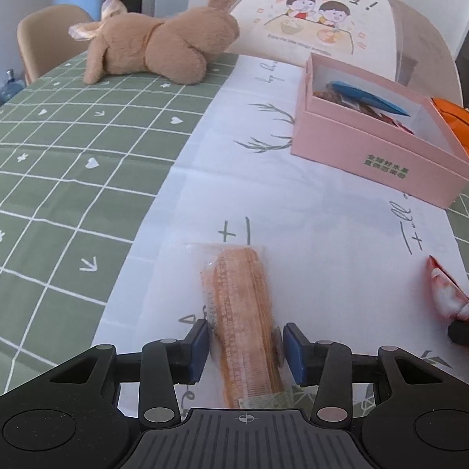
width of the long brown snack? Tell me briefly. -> roughly 3.0 centimetres
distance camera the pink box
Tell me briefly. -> 24.7 centimetres or so.
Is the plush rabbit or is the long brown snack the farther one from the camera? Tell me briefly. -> The plush rabbit is further away.
